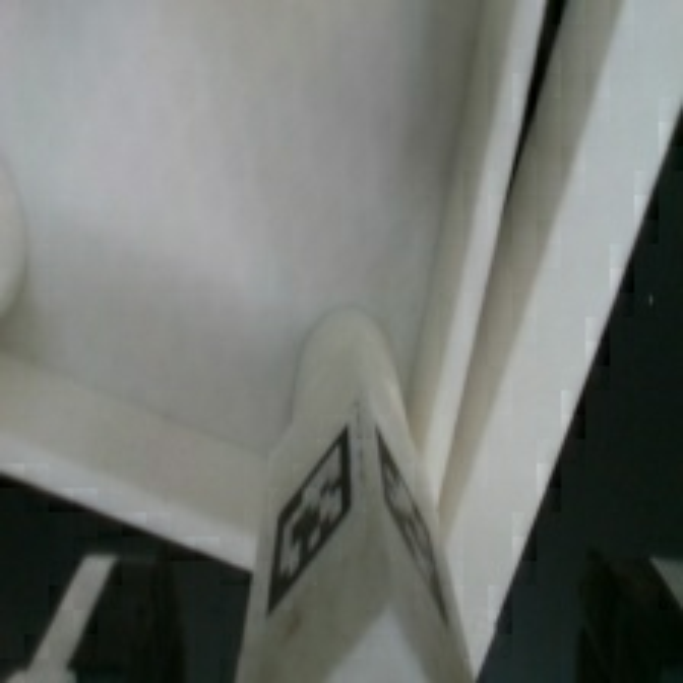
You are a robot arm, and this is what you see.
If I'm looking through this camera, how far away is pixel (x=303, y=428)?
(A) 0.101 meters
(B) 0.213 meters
(A) 0.101 meters
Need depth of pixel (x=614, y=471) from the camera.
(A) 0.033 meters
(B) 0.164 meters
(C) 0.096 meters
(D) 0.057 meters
(B) 0.164 meters
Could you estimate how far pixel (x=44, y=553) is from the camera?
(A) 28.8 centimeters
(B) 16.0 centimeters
(B) 16.0 centimeters
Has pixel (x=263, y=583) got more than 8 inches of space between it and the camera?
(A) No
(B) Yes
(A) No
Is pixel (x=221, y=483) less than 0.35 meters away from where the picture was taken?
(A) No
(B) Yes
(B) Yes
